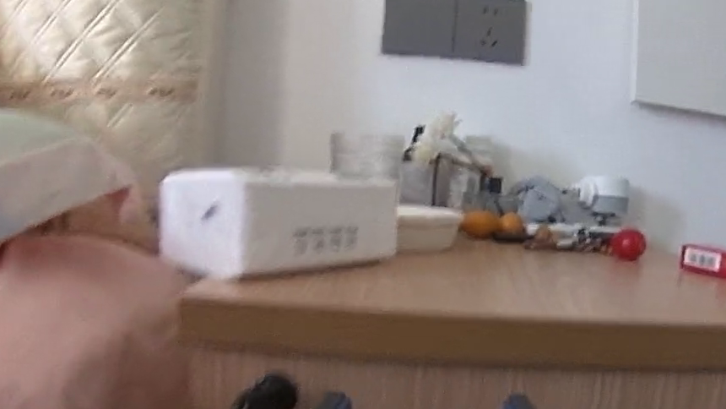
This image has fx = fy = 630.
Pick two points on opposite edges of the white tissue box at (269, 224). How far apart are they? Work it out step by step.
Actual size ≈ 15.9 cm
Edge pixels: (159, 224), (397, 224)
Size in the image = 397 - 159 = 238 px
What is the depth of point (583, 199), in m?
0.709
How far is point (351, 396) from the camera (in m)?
0.312
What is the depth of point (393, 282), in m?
0.366
